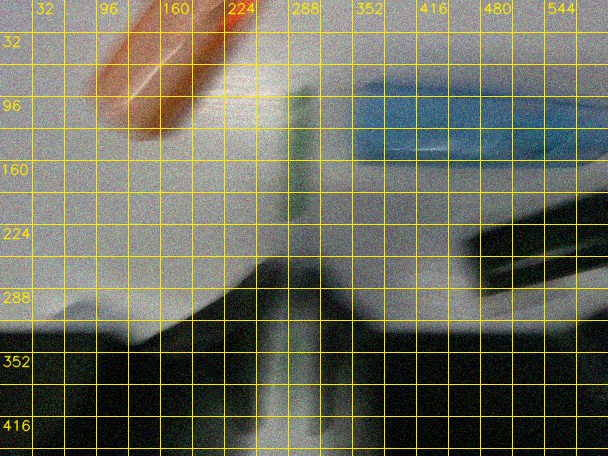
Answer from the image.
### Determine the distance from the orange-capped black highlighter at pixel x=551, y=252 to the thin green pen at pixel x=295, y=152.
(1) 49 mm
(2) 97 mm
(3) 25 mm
2

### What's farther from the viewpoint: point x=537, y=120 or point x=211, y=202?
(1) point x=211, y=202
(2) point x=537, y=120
1

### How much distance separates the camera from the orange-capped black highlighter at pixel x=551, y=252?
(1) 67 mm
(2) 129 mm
2

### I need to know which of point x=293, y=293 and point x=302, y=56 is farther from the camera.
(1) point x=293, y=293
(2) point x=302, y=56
1

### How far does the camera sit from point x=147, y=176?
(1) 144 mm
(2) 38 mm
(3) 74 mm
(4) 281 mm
1

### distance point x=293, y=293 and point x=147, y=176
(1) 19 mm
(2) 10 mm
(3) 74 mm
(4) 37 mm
3

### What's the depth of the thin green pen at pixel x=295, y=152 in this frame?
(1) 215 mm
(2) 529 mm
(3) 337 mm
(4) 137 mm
4

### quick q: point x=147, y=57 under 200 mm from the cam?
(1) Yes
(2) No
1

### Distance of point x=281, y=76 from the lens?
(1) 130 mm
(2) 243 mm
1

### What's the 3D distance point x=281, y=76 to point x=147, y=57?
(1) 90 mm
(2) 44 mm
2

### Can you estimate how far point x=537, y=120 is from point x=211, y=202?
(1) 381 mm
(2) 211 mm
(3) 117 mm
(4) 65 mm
3

